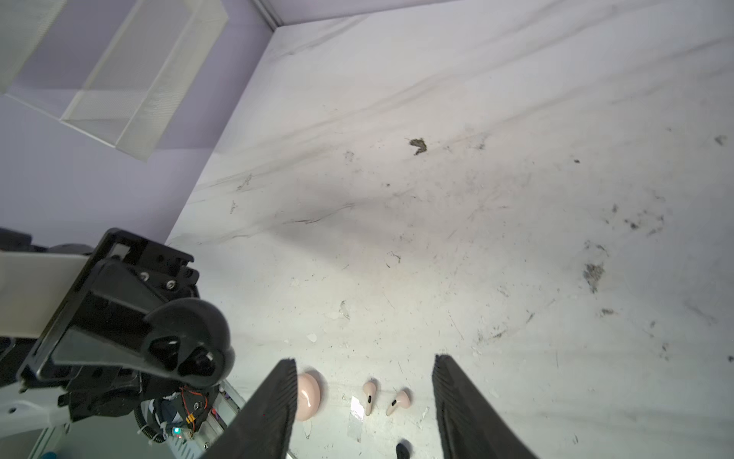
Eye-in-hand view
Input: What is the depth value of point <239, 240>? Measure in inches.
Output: Around 19.7 in.
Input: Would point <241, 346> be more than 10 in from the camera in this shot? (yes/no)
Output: yes
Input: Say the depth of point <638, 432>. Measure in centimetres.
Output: It's about 21.5 cm away.
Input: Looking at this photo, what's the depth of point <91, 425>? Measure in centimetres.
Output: Around 51.7 cm.
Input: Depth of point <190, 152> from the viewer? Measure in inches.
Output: 25.2 in, roughly.
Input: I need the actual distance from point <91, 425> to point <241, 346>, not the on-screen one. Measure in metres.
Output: Best guess: 0.411 m.
